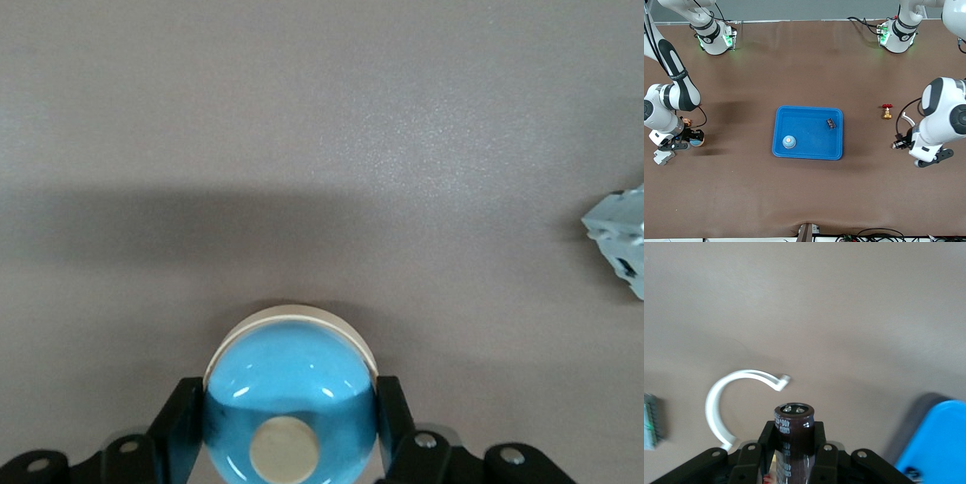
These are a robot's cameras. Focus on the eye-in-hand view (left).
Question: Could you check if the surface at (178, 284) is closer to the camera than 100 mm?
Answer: Nope.

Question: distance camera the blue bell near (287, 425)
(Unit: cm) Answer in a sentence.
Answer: The blue bell near (287, 425) sits 13.3 cm from the camera.

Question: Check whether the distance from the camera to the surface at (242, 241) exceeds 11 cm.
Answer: Yep.

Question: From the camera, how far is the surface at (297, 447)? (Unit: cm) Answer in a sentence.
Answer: From where the picture was taken, the surface at (297, 447) is about 13.3 cm away.

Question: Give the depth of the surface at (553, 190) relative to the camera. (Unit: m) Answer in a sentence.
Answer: The distance between the lens and the surface at (553, 190) is 0.176 m.

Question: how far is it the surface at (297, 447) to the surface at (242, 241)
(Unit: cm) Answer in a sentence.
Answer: The 3D distance between the surface at (297, 447) and the surface at (242, 241) comes to 7.8 cm.

